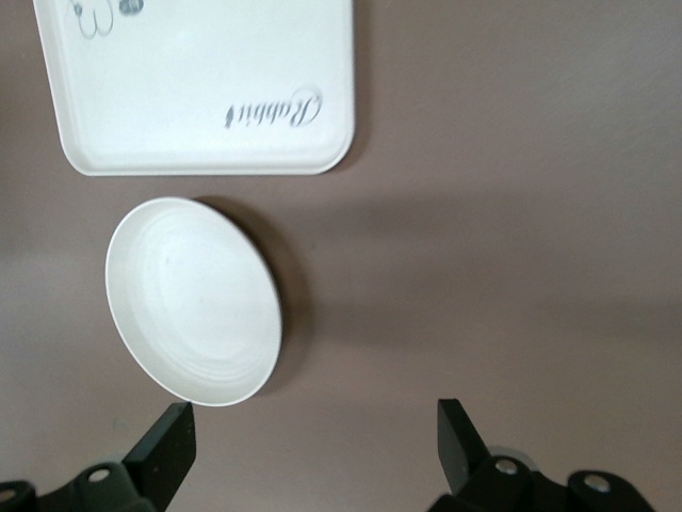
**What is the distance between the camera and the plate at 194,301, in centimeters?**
39.7 cm.

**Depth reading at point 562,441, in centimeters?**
29.8 cm.

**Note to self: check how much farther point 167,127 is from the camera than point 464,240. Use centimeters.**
6.7 cm.

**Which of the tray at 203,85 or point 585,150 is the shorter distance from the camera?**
Point 585,150.

